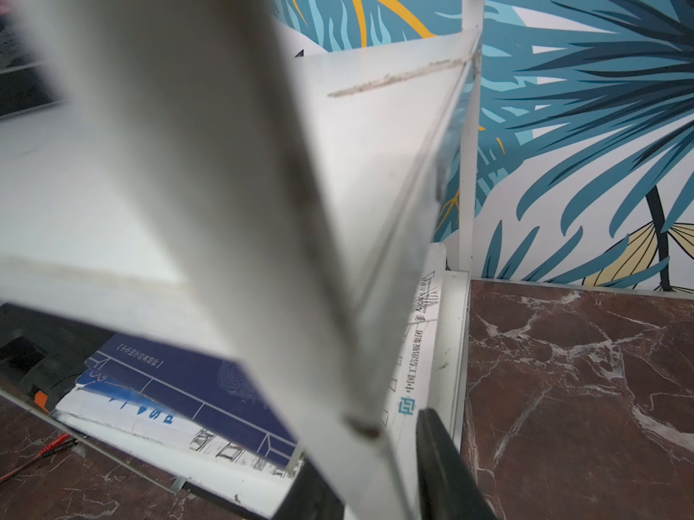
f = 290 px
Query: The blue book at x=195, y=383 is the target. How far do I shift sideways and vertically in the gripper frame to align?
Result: 12 cm to the left and 7 cm down
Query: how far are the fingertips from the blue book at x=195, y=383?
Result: 15 cm
